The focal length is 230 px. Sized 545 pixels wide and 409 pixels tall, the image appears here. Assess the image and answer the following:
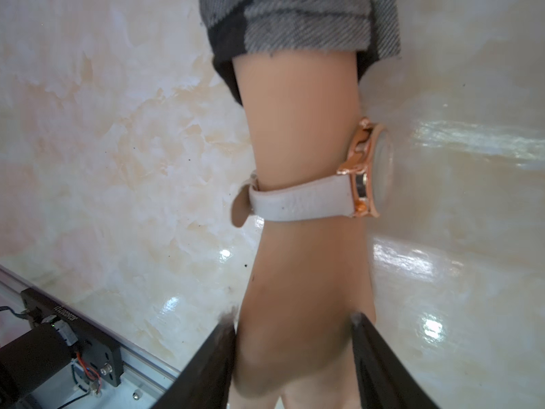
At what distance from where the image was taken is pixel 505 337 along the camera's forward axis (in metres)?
0.113

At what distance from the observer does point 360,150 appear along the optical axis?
2.87 inches

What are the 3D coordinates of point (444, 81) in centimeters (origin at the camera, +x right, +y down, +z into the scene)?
(7.7, -5.1, 9.6)

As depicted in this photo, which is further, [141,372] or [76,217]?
[141,372]

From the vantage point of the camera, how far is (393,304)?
133 mm

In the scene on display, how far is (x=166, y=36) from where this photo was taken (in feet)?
0.500

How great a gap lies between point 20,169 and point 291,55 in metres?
0.353

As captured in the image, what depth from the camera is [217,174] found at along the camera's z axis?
0.164 metres

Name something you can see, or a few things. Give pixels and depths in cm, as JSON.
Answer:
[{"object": "watch", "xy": [362, 170], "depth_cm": 7.1}, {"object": "checked sleeve cuff", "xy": [299, 28], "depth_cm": 6.6}]

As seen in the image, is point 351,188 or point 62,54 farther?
point 62,54

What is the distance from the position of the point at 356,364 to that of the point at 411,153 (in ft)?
0.299

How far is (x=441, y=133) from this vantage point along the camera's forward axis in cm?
10.2

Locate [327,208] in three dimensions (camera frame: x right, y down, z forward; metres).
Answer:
(0.019, 0.001, 0.076)

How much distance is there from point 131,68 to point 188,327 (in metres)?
0.208

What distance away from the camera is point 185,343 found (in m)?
0.235

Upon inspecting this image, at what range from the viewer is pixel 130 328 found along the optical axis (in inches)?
10.74

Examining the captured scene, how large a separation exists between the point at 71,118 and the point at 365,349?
27.8 centimetres

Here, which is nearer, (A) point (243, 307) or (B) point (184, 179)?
(A) point (243, 307)
